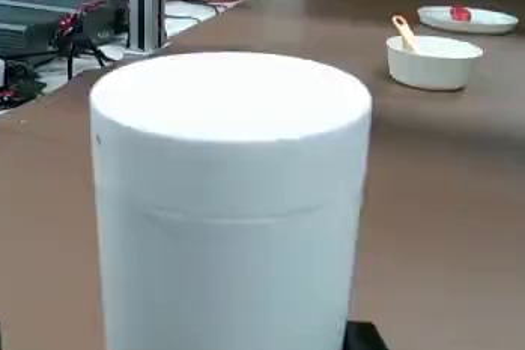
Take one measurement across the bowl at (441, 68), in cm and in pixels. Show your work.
Actual size ≈ 10.2 cm
Edge pixels: (388, 63), (474, 63)
Size in pixels = 474 − 388 = 86 px
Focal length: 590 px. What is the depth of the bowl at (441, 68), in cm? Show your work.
Distance = focal length × actual size ÷ size in pixels = 590 × 10.2 ÷ 86 = 70.0 cm
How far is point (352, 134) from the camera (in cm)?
11.2
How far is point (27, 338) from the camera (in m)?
0.304
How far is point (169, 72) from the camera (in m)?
0.131
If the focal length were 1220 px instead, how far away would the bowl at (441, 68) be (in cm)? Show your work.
Distance = focal length × actual size ÷ size in pixels = 1220 × 10.2 ÷ 86 = 144.7 cm
